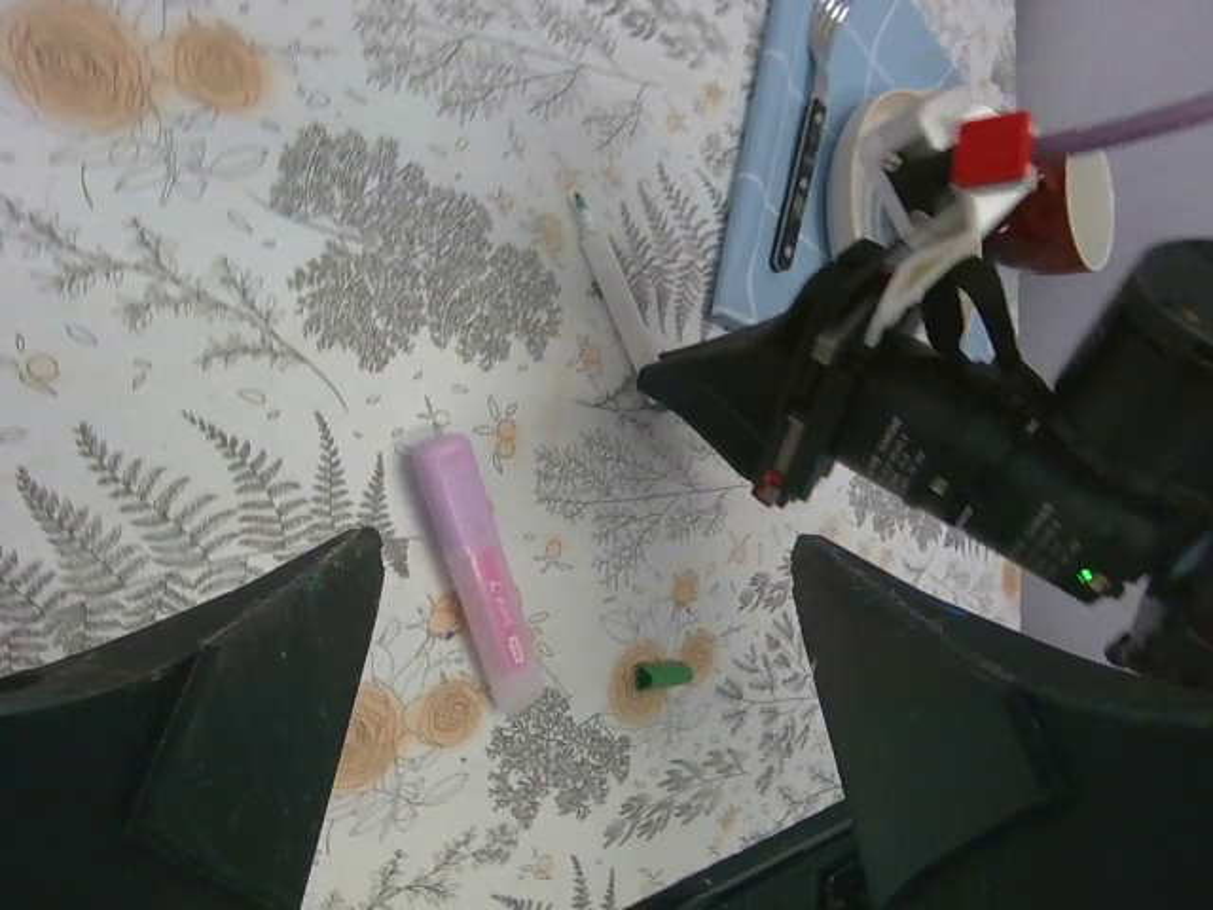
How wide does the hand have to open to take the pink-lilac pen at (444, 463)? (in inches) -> 0.9 inches
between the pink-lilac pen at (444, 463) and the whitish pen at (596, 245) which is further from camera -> The whitish pen
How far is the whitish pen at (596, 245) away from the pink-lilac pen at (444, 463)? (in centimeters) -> 13.8 centimeters
